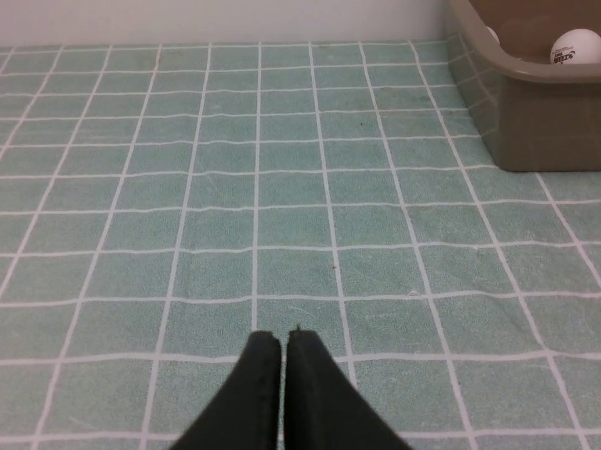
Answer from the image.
> the depth at the point at <520, 418>? Tell me briefly.
25.5 centimetres, roughly.
> Which is the more distant of the point at <449, 171> and the point at <41, 317>? Tell me briefly.
The point at <449, 171> sits farther back.
> Roughly how far is the point at <50, 299> from the point at <449, 171> in the actual scene? Tell me briefly.
Estimated: 26.8 centimetres.
